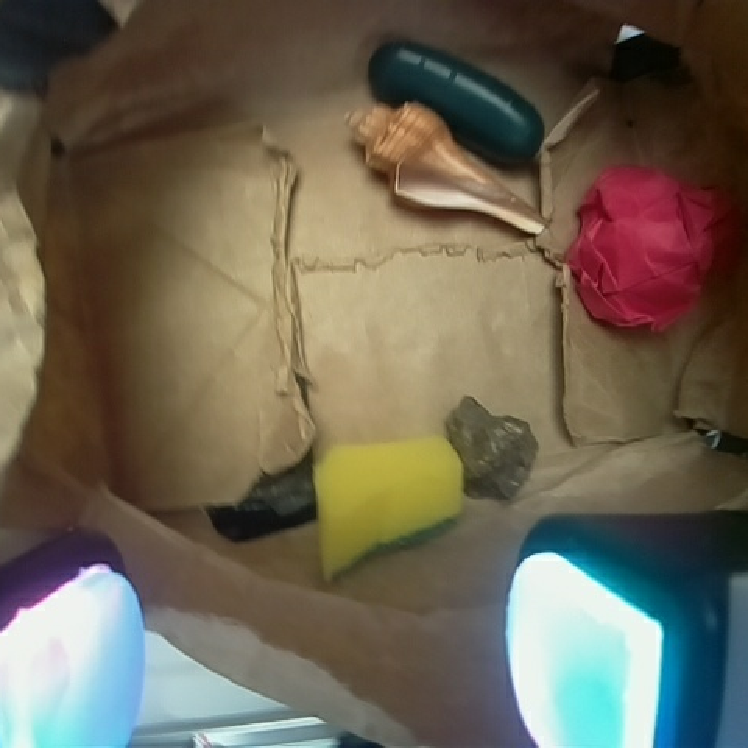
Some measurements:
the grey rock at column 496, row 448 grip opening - 3 cm
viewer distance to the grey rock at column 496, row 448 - 18 cm
